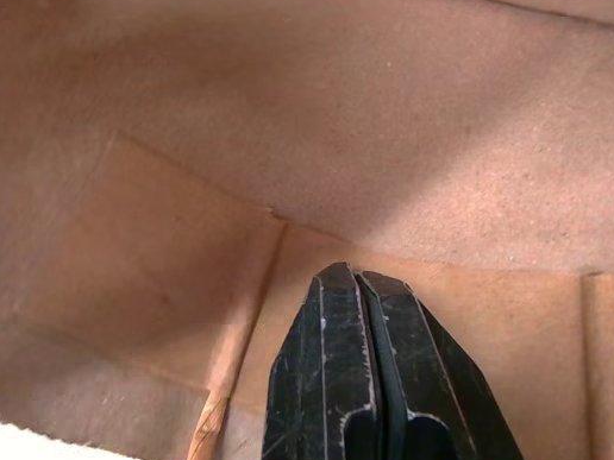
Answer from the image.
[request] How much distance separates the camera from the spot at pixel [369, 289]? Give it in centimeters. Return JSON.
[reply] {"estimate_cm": 8.3}
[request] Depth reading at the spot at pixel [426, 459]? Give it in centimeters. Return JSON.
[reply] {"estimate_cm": 6.0}
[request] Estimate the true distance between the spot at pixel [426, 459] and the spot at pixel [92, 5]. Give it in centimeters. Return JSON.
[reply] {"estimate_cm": 13.7}
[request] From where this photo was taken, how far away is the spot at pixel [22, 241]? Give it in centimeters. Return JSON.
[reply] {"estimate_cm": 10.3}
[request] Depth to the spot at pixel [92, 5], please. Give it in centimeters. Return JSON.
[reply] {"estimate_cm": 12.9}
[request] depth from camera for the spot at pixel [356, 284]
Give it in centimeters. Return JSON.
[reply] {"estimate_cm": 8.4}
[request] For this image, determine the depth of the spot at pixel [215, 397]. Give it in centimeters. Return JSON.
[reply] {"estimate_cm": 9.8}
